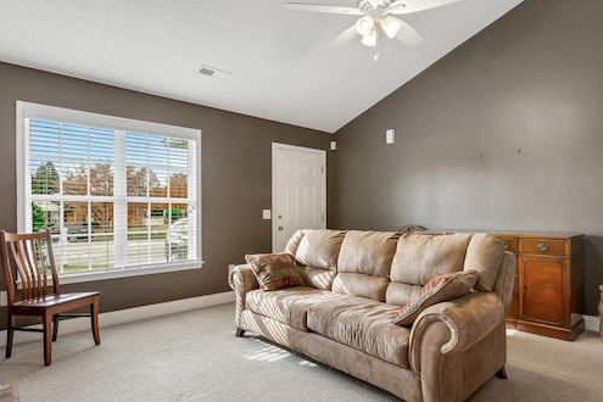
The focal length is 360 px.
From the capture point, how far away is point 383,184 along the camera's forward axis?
205 inches

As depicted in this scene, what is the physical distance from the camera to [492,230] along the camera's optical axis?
4.03 metres

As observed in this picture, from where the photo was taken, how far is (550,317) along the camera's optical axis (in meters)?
3.23

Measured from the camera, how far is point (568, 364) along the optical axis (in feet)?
8.70

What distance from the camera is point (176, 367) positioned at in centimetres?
282

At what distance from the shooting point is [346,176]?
576 cm

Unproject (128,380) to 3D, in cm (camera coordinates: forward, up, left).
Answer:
(263, -125, 120)

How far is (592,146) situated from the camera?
11.1ft

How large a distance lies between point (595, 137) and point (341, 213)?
3.40 meters

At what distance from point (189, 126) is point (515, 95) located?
379 centimetres

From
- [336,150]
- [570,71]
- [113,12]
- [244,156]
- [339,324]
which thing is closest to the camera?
[339,324]

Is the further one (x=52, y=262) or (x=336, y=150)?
(x=336, y=150)

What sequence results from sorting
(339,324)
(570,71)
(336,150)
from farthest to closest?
(336,150), (570,71), (339,324)

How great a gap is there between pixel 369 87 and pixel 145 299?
3.79 meters

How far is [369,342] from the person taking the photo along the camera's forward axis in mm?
2211

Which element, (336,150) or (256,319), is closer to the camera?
(256,319)

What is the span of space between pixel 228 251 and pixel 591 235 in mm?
4033

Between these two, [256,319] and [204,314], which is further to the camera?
[204,314]

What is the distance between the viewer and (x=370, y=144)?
538 cm

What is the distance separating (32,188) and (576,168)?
5271 millimetres

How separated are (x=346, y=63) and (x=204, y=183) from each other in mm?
2249

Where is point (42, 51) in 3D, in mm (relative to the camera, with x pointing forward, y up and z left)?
(3239, 1303, 2248)

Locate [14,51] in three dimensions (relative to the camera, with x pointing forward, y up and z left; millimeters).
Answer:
(3205, 1284, 2456)
